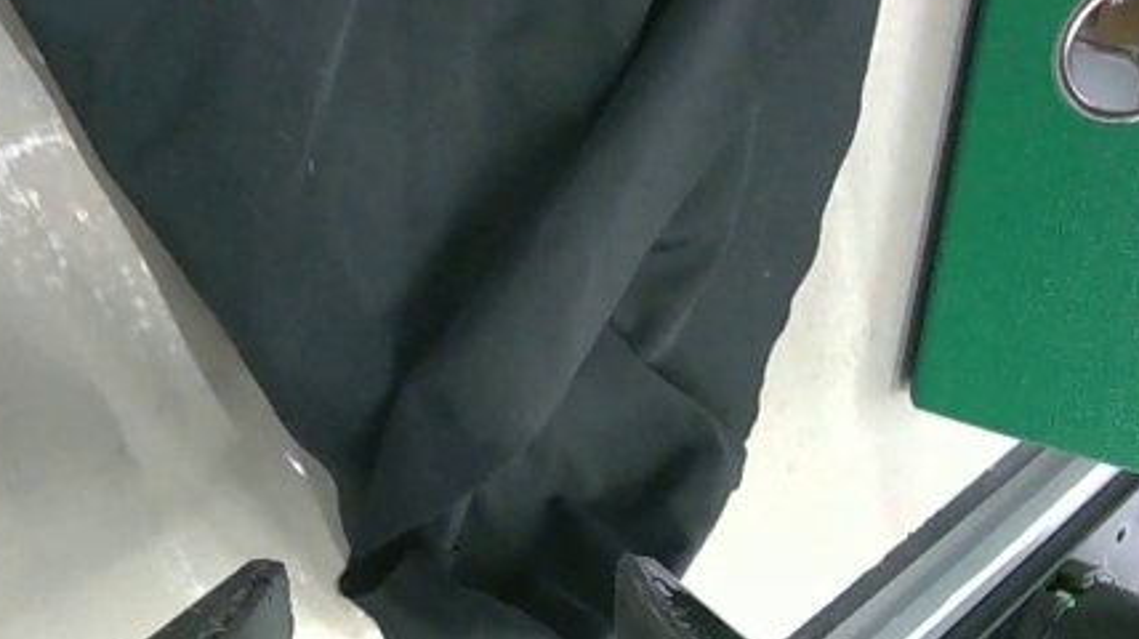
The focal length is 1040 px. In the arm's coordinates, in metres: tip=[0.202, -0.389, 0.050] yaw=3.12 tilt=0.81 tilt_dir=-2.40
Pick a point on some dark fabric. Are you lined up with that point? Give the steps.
Dark fabric: pixel (472, 99)
Going straight down, the gripper lands at: (382, 542)
Gap right in the picture ≈ 0.028 m
Gap up in the picture ≈ 0.065 m
Picture right, in the arm's axes = (cos(yaw), sin(yaw)) = (cos(3.12), sin(3.12)) = (-1.000, 0.022)
Picture up, in the arm's axes = (-sin(yaw), cos(yaw)) = (-0.022, -1.000)
Move = gap right × picture right + gap up × picture up = 0.028 × (-1.000, 0.022) + 0.065 × (-0.022, -1.000) = (-0.029, -0.064) m
Goal = tip + move = (0.202, -0.389) + (-0.029, -0.064) = (0.173, -0.453) m
Distance to move = √((-0.029)² + (-0.064)²) = 0.070 m
Lined up (within 0.02 m)? 0.070 ≥ 0.02, so no
